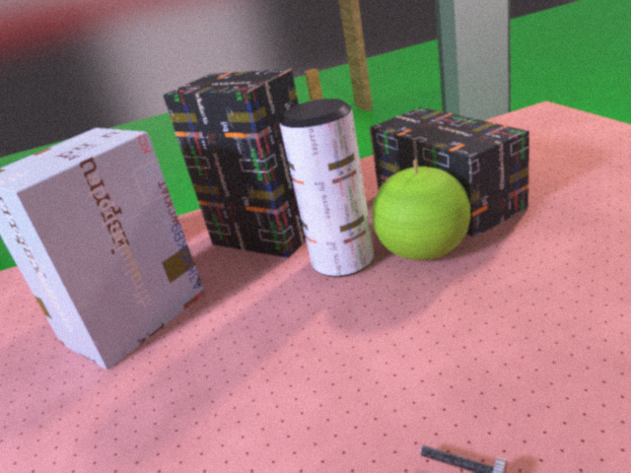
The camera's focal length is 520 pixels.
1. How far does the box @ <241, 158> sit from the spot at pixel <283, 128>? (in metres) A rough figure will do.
0.07
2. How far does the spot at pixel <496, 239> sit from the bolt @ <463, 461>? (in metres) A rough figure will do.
0.22
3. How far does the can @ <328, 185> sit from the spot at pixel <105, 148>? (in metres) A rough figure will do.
0.16
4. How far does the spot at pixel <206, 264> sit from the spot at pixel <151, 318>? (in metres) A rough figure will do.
0.09
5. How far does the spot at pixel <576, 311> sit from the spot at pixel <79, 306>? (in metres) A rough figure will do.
0.33
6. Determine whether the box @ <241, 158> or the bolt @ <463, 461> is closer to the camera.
bolt
